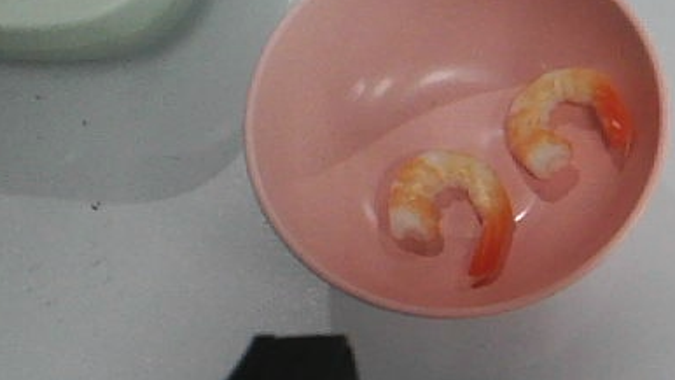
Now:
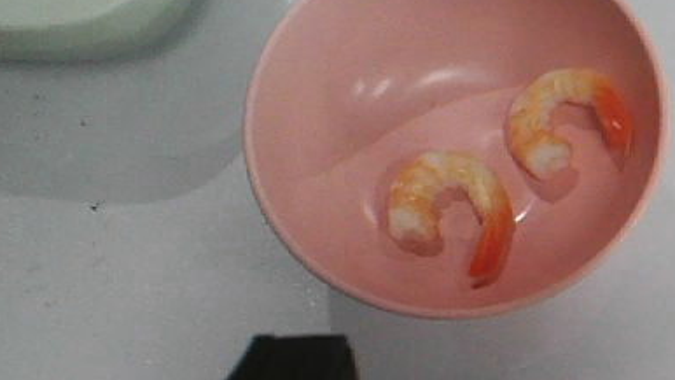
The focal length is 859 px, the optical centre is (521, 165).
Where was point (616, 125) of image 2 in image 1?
[616, 124]
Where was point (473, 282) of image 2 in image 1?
[473, 282]
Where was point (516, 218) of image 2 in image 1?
[516, 217]
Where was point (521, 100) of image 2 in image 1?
[522, 100]
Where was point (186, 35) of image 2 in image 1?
[186, 35]
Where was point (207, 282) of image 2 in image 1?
[207, 282]
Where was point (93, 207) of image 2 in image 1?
[94, 206]
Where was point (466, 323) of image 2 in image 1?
[465, 322]
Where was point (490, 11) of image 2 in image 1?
[490, 11]
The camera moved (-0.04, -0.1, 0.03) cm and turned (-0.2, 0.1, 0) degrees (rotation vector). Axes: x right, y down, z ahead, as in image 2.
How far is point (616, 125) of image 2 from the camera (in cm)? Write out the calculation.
In image 1: (616, 124)
Lens distortion: small
Corrected for the turn = (616, 124) rotated by (0.2, -0.1, 0) degrees = (614, 121)
Disparity in y = 121 - 125 = -4 px, too small to triangulate
Estimated depth ~ 30.7 cm
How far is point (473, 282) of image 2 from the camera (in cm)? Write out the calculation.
In image 1: (473, 282)
Lens distortion: small
Corrected for the turn = (473, 282) rotated by (0.2, -0.1, 0) degrees = (472, 279)
Disparity in y = 279 - 282 = -3 px, too small to triangulate
Estimated depth ~ 30.0 cm
